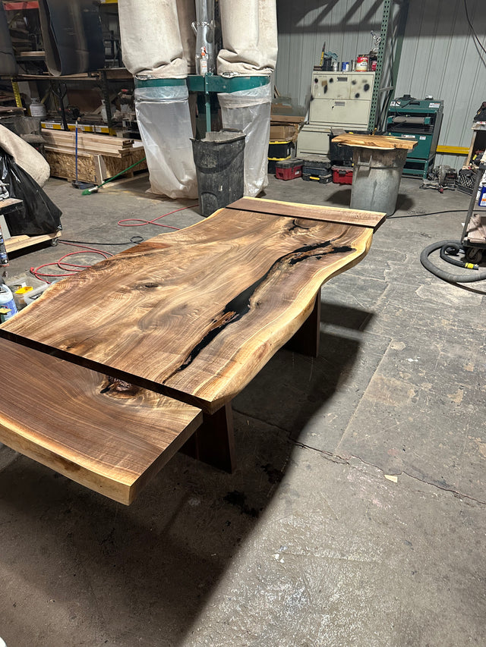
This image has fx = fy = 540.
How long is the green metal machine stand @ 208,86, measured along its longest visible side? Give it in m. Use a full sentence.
End to end, the green metal machine stand @ 208,86 spans about 1.201 metres.
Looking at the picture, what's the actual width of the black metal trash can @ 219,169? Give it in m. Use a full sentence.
The black metal trash can @ 219,169 has a width of 0.424 metres.
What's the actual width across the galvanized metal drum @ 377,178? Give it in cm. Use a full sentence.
The breadth of the galvanized metal drum @ 377,178 is about 52.6 centimetres.
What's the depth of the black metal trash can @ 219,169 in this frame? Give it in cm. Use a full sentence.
In camera coordinates, the black metal trash can @ 219,169 has a depth of 467.1 centimetres.
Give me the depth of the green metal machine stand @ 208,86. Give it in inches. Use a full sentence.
The distance from the camera to the green metal machine stand @ 208,86 is 192.9 inches.
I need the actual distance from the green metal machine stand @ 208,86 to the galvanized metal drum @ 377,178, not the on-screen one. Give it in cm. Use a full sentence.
As the crow flies, the green metal machine stand @ 208,86 to the galvanized metal drum @ 377,178 is 174.9 centimetres.
